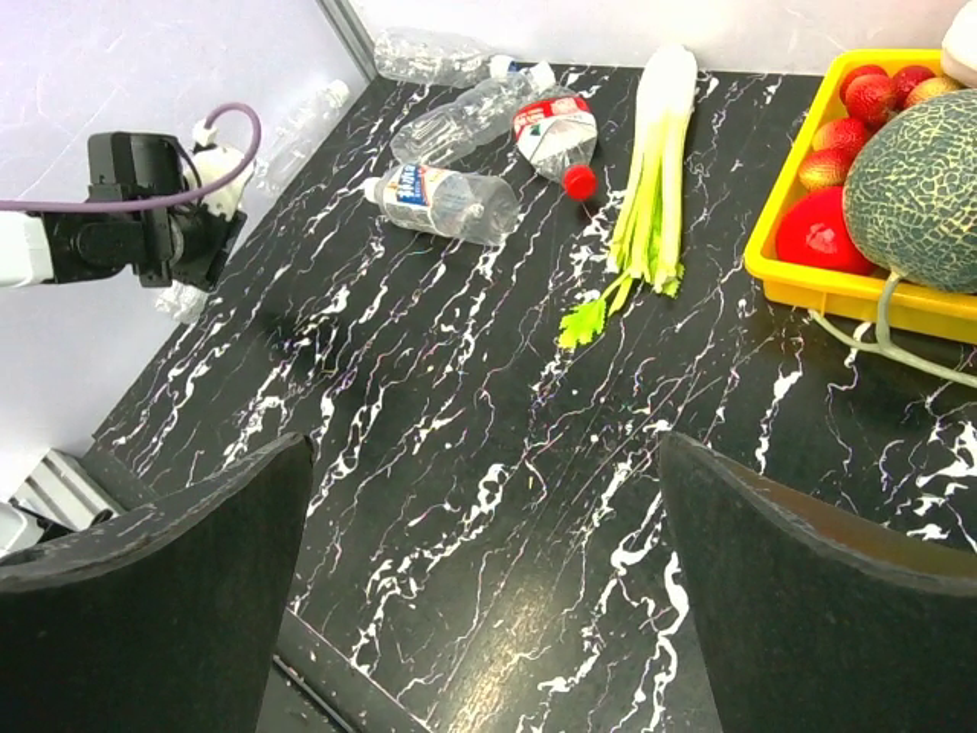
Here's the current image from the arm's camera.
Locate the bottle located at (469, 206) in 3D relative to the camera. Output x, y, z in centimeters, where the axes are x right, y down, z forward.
-2.6, -17.0, 61.2
